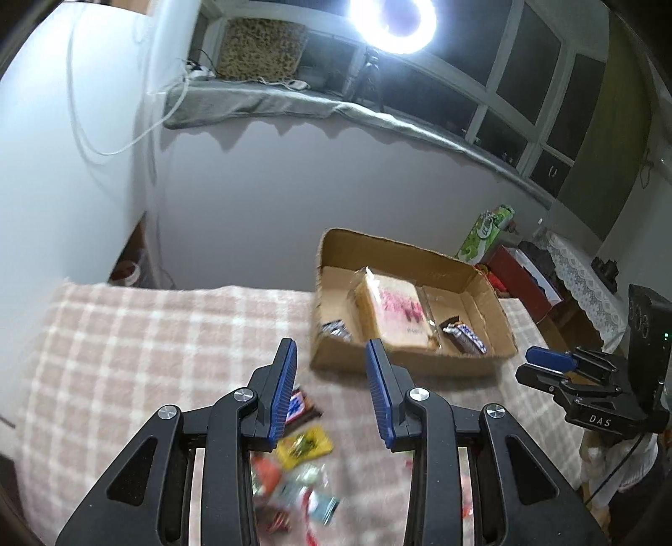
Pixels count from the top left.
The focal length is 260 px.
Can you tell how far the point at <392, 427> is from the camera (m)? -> 0.068m
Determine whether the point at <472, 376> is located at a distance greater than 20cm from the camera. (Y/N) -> Y
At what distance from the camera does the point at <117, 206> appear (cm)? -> 39.0cm
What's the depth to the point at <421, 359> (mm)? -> 229mm
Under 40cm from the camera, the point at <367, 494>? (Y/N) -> Y
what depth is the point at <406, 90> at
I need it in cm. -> 110.0cm
